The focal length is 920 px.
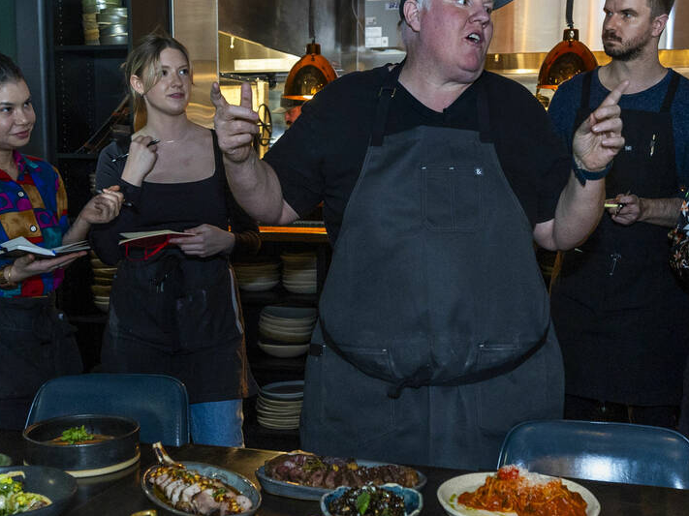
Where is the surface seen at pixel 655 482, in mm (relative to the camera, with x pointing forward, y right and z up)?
(2007, 685, -495)

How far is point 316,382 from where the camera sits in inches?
91.4

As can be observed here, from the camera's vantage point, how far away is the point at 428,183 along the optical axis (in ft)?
7.19

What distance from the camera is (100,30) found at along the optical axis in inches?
182

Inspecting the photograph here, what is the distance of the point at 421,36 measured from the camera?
2.23 meters

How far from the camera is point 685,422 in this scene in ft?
9.10

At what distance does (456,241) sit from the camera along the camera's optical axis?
85.4 inches

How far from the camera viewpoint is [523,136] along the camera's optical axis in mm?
2281

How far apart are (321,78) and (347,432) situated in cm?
299

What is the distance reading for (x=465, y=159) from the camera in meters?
2.20

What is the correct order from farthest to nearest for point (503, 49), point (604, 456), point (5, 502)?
1. point (503, 49)
2. point (604, 456)
3. point (5, 502)

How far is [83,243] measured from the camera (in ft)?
9.45

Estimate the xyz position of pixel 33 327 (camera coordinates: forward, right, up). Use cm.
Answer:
(292, -98, -22)

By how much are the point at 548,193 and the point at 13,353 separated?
5.61ft

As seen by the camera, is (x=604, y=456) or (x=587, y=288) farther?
(x=587, y=288)

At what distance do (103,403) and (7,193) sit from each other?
33.8 inches

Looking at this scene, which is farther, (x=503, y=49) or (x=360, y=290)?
(x=503, y=49)

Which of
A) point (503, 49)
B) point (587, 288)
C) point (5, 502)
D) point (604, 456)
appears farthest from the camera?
point (503, 49)

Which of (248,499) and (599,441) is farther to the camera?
(599,441)

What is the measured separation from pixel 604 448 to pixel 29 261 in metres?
1.77

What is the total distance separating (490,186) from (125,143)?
1.87 metres

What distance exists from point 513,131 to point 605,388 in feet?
3.94

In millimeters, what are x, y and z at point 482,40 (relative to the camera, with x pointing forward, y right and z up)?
(2159, 324, 512)
